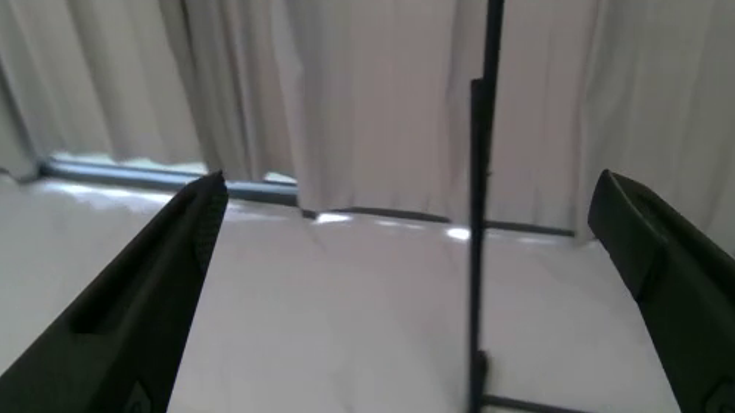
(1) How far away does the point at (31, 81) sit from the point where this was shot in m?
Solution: 2.01
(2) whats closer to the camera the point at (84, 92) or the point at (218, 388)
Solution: point at (218, 388)
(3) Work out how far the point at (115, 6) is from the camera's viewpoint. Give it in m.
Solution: 1.71
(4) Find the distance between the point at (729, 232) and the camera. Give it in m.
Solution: 1.41
